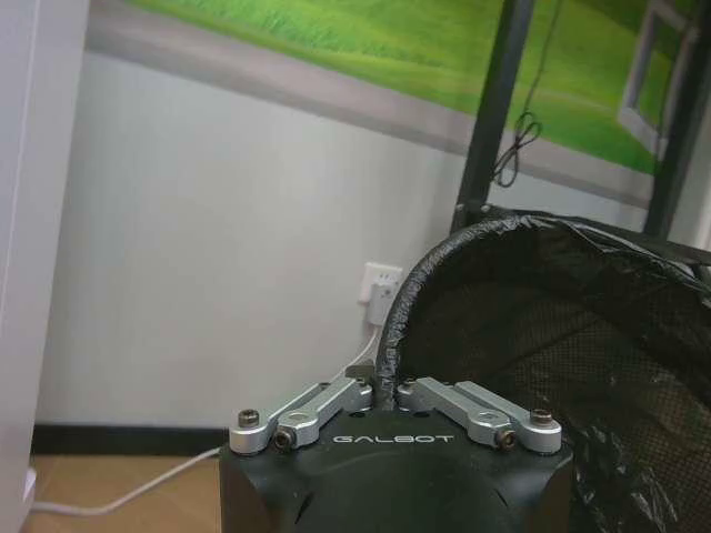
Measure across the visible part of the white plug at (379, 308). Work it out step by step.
Real size ≈ 9.1 cm
Edge pixels: (376, 326), (385, 282)
Size in pixels = √((385 - 376)² + (326 - 282)²) = 45 px
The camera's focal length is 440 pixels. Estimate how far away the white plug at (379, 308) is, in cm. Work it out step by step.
Distance = focal length · real size / size in pixels = 440 · 9.1 / 45 = 89.0 cm
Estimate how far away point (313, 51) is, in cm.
78.7
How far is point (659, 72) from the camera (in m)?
1.052
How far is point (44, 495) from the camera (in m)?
0.672
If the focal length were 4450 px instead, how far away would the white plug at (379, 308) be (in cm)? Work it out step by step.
Distance = focal length · real size / size in pixels = 4450 · 9.1 / 45 = 899.9 cm
